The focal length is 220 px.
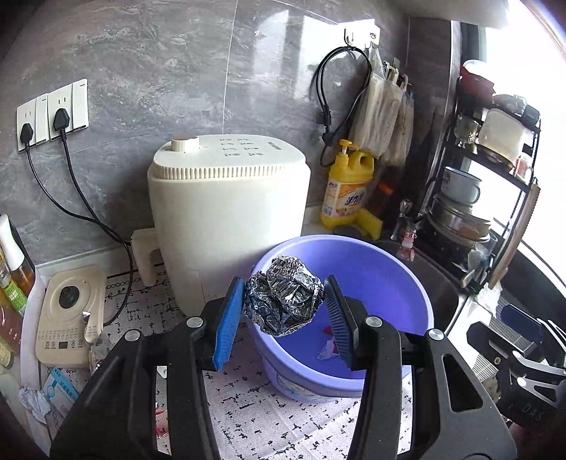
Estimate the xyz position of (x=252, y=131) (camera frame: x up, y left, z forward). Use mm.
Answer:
(194, 62, 415)

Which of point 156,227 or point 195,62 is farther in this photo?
point 195,62

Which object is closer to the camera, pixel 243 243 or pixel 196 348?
pixel 196 348

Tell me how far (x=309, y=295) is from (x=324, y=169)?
50.6 cm

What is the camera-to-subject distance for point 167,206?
0.199m

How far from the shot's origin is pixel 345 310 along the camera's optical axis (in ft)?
0.277

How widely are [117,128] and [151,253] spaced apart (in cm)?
22.7

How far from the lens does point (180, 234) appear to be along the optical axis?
21.4cm

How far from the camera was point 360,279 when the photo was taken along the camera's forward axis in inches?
11.17

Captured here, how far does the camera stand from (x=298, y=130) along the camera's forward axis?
0.467 m

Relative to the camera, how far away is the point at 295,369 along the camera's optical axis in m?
0.130

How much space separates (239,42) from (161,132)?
0.730ft

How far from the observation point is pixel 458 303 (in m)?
0.387

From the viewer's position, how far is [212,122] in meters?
0.361

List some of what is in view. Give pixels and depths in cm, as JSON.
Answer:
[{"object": "single purple bucket", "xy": [400, 269], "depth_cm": 23.8}]

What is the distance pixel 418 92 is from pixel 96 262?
3.283 ft

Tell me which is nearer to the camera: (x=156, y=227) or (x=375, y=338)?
(x=375, y=338)

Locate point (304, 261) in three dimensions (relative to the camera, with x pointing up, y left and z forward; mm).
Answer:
(-44, -28, 275)
